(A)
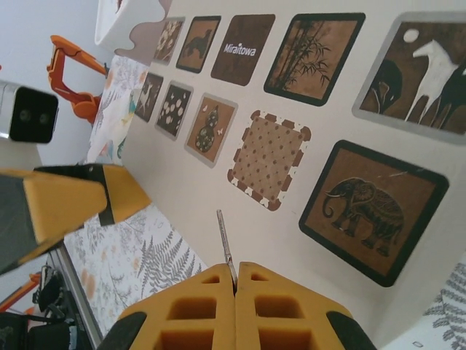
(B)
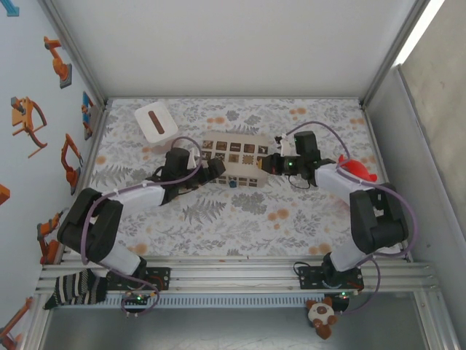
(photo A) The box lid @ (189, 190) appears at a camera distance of eighteen centimetres.
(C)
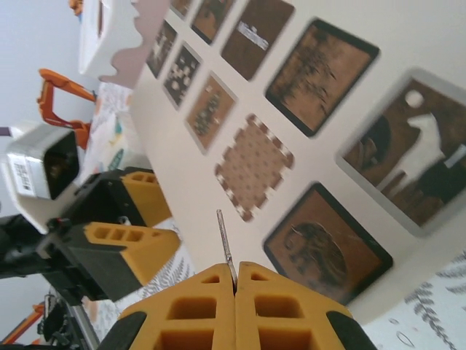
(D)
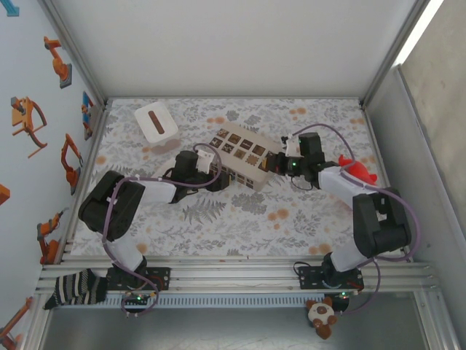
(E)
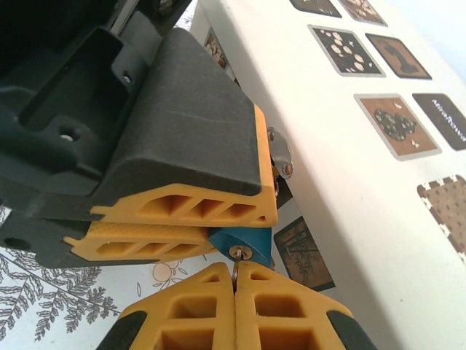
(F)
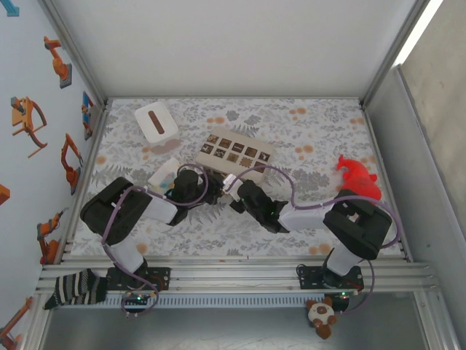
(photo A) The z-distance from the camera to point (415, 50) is ten centimetres.
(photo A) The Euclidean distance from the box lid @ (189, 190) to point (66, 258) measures fifty-nine centimetres.
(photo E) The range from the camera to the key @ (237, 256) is ten centimetres.
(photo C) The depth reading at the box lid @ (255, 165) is fourteen centimetres.
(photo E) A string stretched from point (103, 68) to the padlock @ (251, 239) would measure seven centimetres.
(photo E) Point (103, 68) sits six centimetres from the camera.
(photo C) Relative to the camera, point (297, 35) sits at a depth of thirteen centimetres.
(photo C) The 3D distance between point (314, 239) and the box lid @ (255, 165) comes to four centimetres.
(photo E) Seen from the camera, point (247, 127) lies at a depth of eight centimetres.
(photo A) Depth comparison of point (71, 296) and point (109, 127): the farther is point (71, 296).
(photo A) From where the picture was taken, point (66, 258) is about sixty-two centimetres away.
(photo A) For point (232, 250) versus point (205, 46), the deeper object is point (205, 46).
